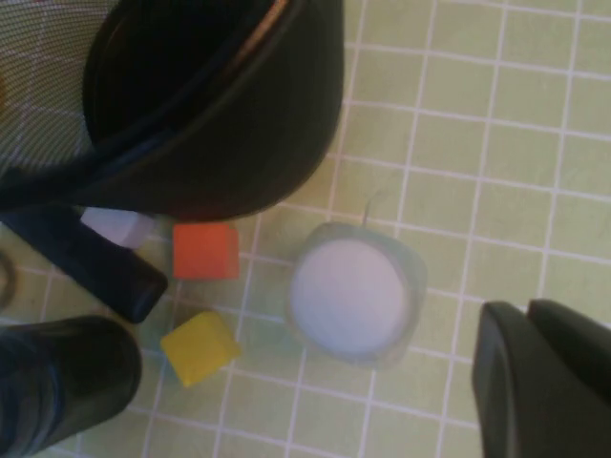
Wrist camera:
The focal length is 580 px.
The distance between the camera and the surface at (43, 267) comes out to 41.8 cm.
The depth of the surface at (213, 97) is 15.1 cm.
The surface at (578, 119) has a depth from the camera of 37.0 cm.
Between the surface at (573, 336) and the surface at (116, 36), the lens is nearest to the surface at (573, 336).
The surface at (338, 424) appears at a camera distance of 38.0 cm.
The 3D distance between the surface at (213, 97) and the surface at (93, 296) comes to 29.8 cm.
